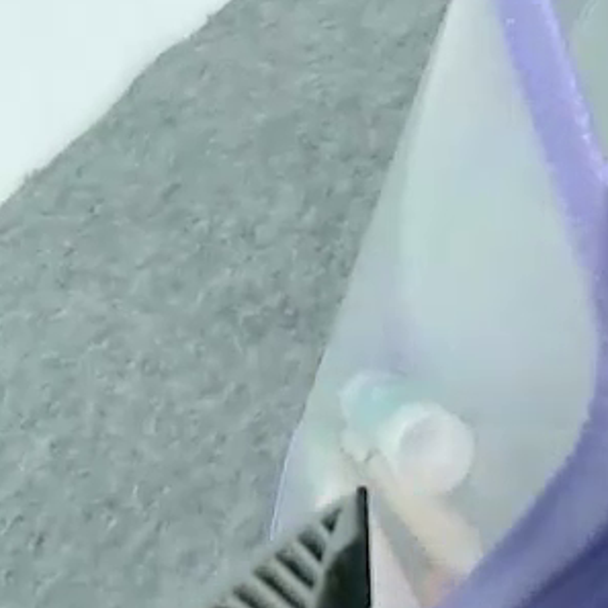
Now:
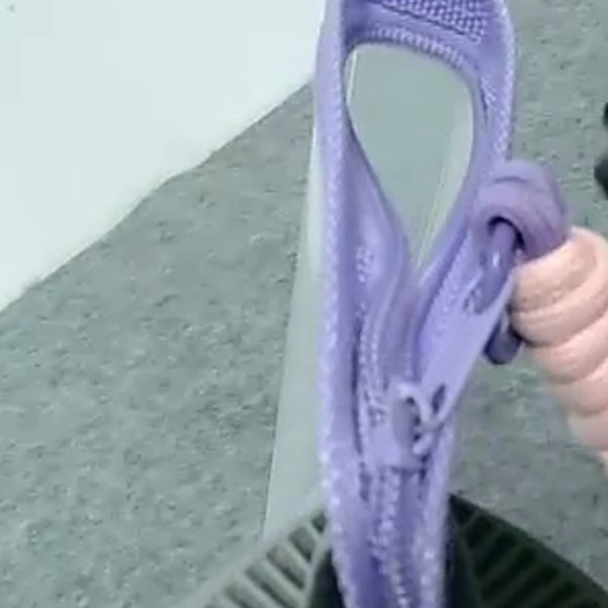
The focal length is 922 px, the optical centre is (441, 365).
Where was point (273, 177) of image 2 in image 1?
[276, 44]
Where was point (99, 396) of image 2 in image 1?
[111, 299]
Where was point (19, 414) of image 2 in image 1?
[30, 321]
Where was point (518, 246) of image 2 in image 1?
moved
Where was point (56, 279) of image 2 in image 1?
[54, 169]
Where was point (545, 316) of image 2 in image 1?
moved
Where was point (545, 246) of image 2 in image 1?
moved
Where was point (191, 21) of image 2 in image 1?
out of view
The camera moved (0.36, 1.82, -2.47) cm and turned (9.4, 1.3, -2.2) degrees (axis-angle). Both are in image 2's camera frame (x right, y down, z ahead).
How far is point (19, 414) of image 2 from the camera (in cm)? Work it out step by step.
Same point in image 1: (30, 321)
Lens distortion: small
Without the rotation = (30, 321) rotated by (-9.4, -1.3, 2.2) degrees = (2, 457)
Shift in y = 457 − 414 = 43 px
Pixels from centre = 457 − 365 = 92 px
Depth = (focal length × move down − pixels from centre × move ahead) ÷ shift = (922 × 1.82 − 92 × (-2.47)) ÷ 43 = (1678.04 − (-227.24)) ÷ 43 = 1905.28 ÷ 43 = 44.3 cm
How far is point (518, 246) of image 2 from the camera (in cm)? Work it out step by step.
Same point in image 1: it moved, so can't triangulate
Estimated depth ≈ 14.0 cm
